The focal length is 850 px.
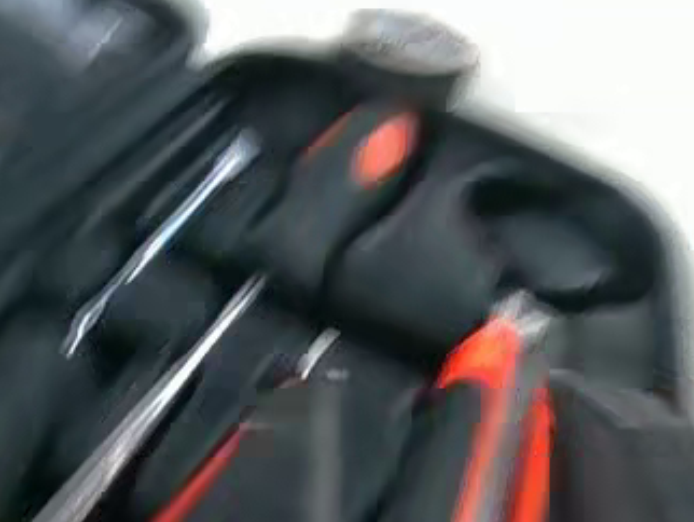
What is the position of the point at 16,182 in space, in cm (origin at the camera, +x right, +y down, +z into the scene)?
(-6.5, -1.5, 17.2)

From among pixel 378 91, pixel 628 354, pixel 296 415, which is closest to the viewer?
pixel 296 415

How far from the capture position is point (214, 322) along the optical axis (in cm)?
17.2

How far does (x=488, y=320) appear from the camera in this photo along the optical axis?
0.19 metres

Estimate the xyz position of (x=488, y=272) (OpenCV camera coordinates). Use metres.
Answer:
(0.034, 0.003, 0.202)

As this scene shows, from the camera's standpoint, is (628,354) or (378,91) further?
(378,91)

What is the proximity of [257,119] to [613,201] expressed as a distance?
10.4 centimetres

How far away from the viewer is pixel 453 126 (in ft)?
0.85

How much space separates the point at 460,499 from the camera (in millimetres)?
135

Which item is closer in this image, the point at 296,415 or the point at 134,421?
the point at 296,415

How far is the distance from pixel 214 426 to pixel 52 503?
0.03 meters

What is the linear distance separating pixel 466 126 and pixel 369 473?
13.6 cm

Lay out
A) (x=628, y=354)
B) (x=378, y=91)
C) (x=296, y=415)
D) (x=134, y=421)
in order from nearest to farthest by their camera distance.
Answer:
(x=296, y=415) → (x=134, y=421) → (x=628, y=354) → (x=378, y=91)

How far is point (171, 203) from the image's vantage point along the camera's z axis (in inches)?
7.81

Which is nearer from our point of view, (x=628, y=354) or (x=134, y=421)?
(x=134, y=421)

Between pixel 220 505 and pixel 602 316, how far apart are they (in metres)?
0.17

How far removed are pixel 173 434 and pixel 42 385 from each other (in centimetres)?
2.4

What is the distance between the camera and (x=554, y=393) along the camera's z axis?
103 millimetres

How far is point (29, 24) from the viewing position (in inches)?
9.21

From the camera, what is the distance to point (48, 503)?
0.435ft

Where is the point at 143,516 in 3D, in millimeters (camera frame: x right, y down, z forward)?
(-33, 42, 136)

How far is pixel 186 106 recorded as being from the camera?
0.22 meters

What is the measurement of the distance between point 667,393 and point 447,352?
47 mm
